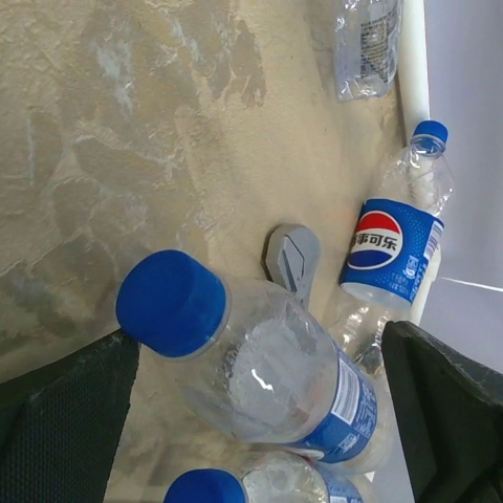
Q: the blue-labelled bottle at pixel (329, 409) less than 100 mm from the end effector fingertips
Return a boolean.
A: True
Q: Is the gap between the fingertips and the cap at pixel (172, 293) smaller than 10 mm? Return a boolean.
A: False
